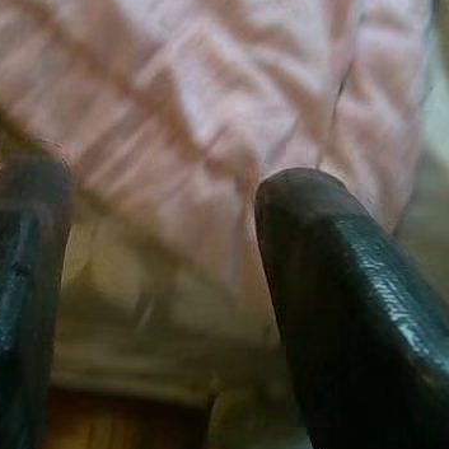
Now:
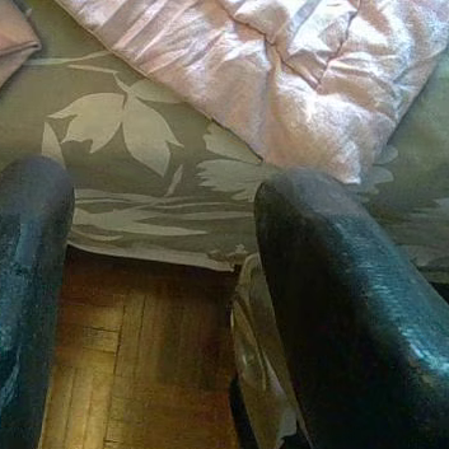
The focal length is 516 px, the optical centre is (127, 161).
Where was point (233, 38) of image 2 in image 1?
[204, 179]
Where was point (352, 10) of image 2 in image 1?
[320, 155]
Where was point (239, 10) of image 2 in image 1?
[210, 152]
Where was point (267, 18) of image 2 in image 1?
[237, 160]
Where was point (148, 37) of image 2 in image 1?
[118, 175]
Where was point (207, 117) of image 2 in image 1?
[179, 258]
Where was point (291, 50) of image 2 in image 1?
hidden
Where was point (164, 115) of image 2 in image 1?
[134, 251]
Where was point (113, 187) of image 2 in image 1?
[80, 322]
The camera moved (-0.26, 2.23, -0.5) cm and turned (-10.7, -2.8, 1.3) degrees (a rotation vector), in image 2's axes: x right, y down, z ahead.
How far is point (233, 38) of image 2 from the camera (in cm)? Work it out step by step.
In image 1: (204, 179)
Lens distortion: small
Without the rotation = (204, 179) rotated by (10.7, 2.8, -1.3) degrees = (230, 80)
Shift in y = 80 - 38 = 42 px
Pixels from centre = 80 - 161 = -81 px
Depth = (focal length · move down - pixels from centre · move ahead) / shift = (516 · 2.23 - (-81) · (-0.5)) / 42 = (1150.68 - 40.5) / 42 = 1110.18 / 42 = 26.4 cm
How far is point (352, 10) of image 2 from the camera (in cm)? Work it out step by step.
In image 1: (320, 155)
Lens distortion: small
Without the rotation = (320, 155) rotated by (10.7, 2.8, -1.3) degrees = (352, 51)
Shift in y = 51 - 10 = 41 px
Pixels from centre = 51 - 161 = -110 px
Depth = (focal length · move down - pixels from centre · move ahead) / shift = (516 · 2.23 - (-110) · (-0.5)) / 41 = (1150.68 - 55) / 41 = 1095.68 / 41 = 26.7 cm
